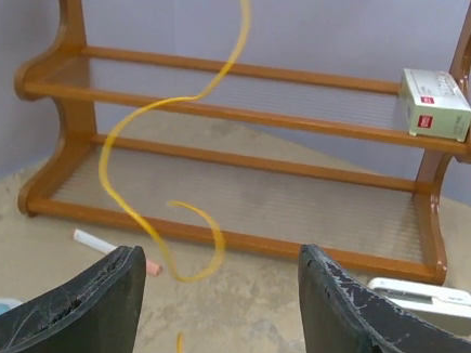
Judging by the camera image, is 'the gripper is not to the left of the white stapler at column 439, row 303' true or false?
false

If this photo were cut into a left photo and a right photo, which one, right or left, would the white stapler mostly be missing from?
left

